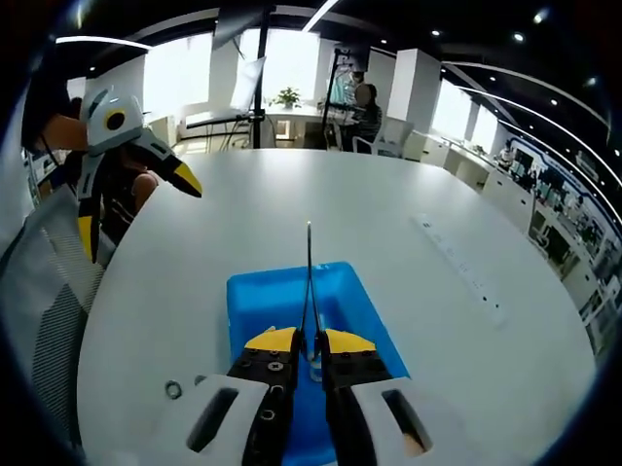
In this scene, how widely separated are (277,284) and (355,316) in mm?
81

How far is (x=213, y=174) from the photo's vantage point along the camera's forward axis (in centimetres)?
46.5

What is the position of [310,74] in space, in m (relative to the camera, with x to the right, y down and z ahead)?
(-0.024, -2.954, 2.993)

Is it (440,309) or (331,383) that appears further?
(440,309)

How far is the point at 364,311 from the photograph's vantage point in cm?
17.3

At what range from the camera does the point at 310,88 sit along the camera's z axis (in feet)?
10.340

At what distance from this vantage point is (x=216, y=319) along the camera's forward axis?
18.6 cm

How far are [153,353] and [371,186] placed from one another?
0.543 meters

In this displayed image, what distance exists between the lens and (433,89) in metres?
2.788

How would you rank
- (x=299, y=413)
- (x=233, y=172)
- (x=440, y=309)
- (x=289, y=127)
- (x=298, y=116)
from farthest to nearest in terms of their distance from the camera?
(x=289, y=127) > (x=298, y=116) > (x=233, y=172) > (x=440, y=309) > (x=299, y=413)

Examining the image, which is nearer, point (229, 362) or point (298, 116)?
point (229, 362)

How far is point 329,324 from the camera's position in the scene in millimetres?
199

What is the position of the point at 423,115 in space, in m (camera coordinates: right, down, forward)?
(2.232, -2.356, 3.147)

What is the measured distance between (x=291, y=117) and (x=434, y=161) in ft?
7.055

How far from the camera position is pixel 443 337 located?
0.620 feet

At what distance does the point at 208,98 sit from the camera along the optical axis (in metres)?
3.045

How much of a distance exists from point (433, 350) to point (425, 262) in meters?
0.155

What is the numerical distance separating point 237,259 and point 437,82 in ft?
15.485

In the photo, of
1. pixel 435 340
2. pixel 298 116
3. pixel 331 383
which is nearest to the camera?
pixel 331 383

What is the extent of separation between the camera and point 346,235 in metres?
0.326

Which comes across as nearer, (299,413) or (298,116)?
(299,413)

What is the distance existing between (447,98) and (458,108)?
1.674ft

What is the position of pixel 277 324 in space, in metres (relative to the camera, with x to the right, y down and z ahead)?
(-0.034, 0.092, 0.191)
